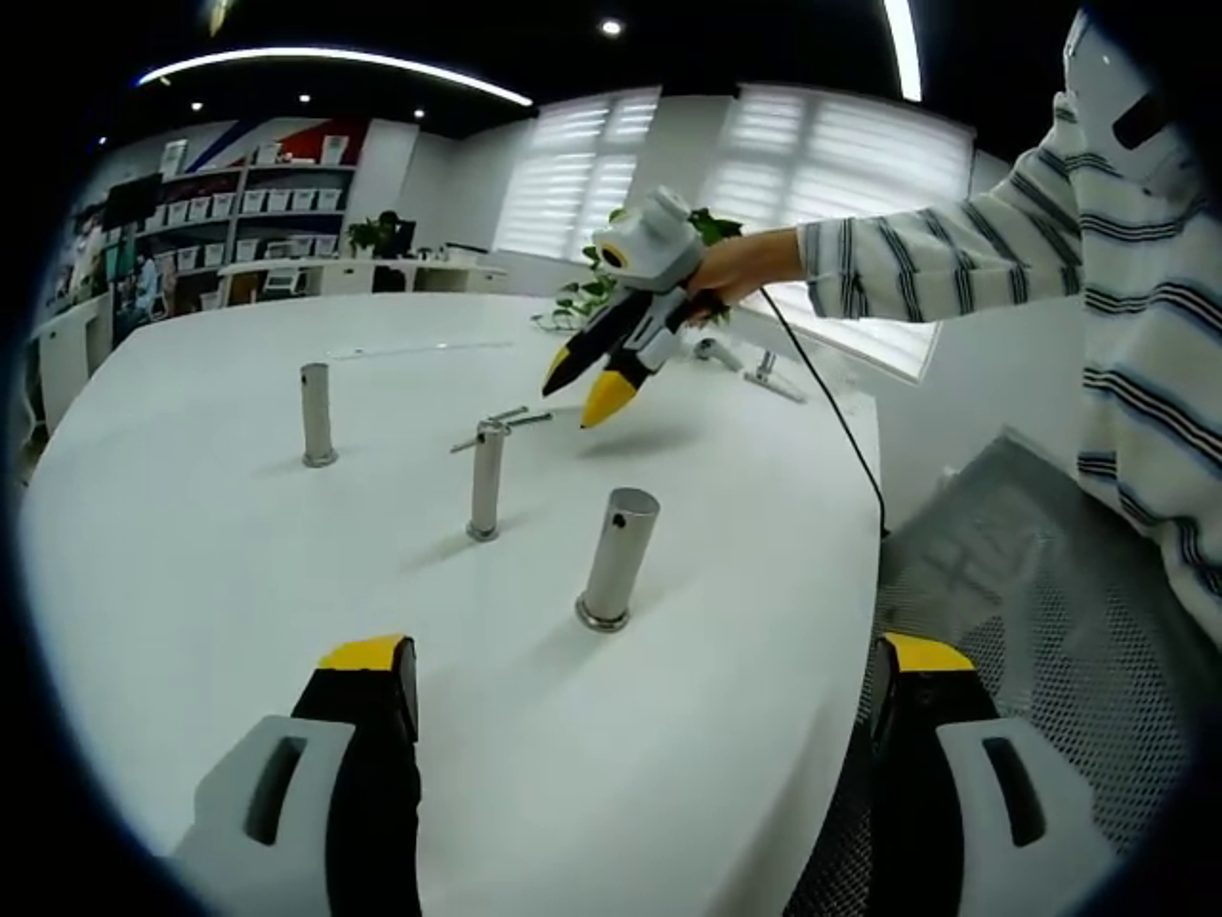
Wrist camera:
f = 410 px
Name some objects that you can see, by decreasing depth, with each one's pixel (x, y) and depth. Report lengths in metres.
- white window blind: [577, 165], 2.881 m
- green potted plant: [577, 302], 0.851 m
- silver metal cylinder: [319, 451], 0.203 m
- silver metal cylinder: [487, 455], 0.183 m
- silver metal cylinder: [631, 516], 0.148 m

